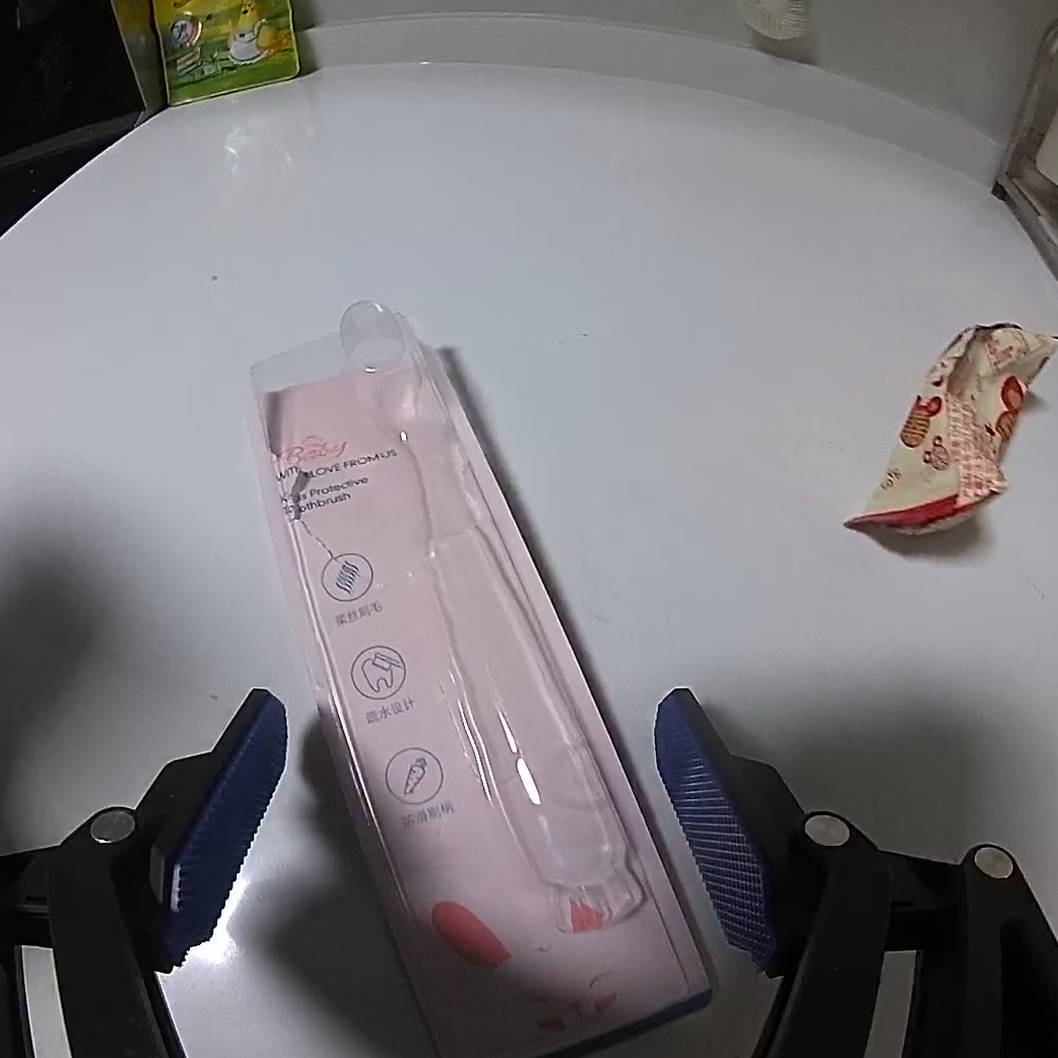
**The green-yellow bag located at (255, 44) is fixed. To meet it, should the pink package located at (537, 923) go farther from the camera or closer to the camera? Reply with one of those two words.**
farther

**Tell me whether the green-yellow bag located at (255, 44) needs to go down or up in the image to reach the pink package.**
down

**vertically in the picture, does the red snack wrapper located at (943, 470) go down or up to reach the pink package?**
down

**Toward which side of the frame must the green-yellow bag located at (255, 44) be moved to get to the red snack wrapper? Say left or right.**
right

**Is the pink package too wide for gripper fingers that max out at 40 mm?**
yes

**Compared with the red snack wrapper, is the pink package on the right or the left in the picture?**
left

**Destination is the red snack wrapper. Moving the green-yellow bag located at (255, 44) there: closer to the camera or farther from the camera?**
closer

